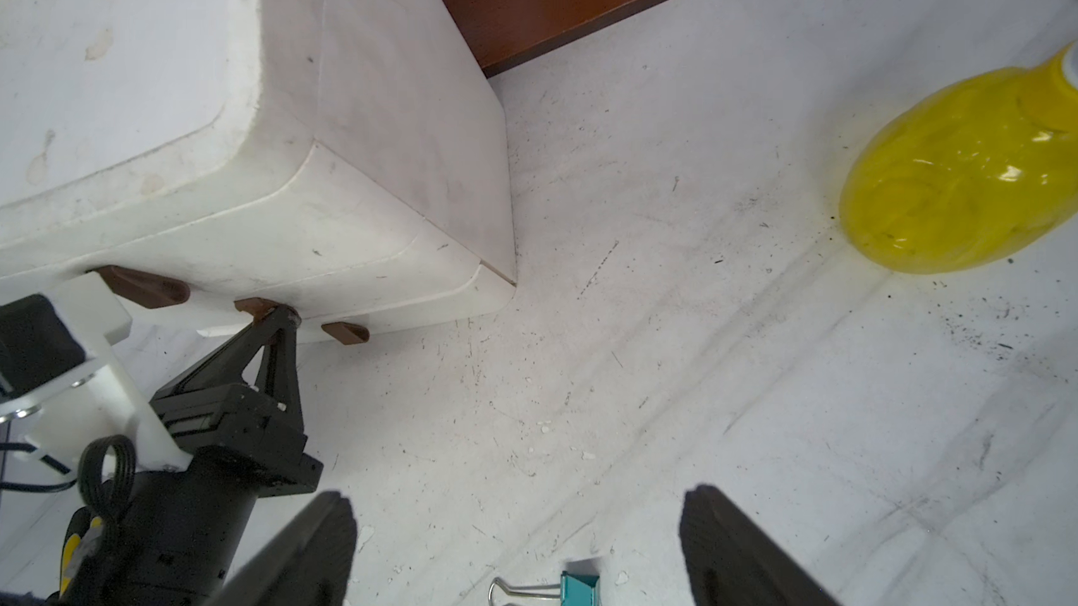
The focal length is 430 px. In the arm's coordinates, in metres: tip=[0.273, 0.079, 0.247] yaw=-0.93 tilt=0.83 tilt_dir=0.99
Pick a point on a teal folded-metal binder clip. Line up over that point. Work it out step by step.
Teal folded-metal binder clip: at (580, 602)
Going straight down, the gripper lands at: (624, 443)
Offset right in the image: about -0.033 m
Offset up in the image: about -0.091 m
Image right, in the arm's axes = (cos(yaw), sin(yaw)) = (cos(-0.93), sin(-0.93)) = (0.598, -0.802)
Image up, in the arm's axes = (-sin(yaw), cos(yaw)) = (0.802, 0.598)
Move = offset right * image right + offset up * image up = -0.033 * (0.598, -0.802) + (-0.091) * (0.802, 0.598) = (-0.093, -0.028) m
Goal = tip + move = (0.273, 0.079) + (-0.093, -0.028) = (0.180, 0.051) m
Distance to move = sqrt((-0.093)^2 + (-0.028)^2) = 0.097 m
Already lined up (within 0.02 m)? 0.097 >= 0.02, so no
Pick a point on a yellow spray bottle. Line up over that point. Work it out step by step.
Yellow spray bottle: at (989, 162)
Going straight down, the gripper lands at: (624, 443)
Offset right in the image: about 0.180 m
Offset up in the image: about 0.123 m
Image right, in the arm's axes = (cos(yaw), sin(yaw)) = (cos(-0.93), sin(-0.93)) = (0.598, -0.802)
Image up, in the arm's axes = (-sin(yaw), cos(yaw)) = (0.802, 0.598)
Move = offset right * image right + offset up * image up = 0.180 * (0.598, -0.802) + 0.123 * (0.802, 0.598) = (0.206, -0.071) m
Goal = tip + move = (0.273, 0.079) + (0.206, -0.071) = (0.479, 0.008) m
Distance to move = sqrt(0.206^2 + (-0.071)^2) = 0.218 m
Already lined up (within 0.02 m)? 0.218 >= 0.02, so no
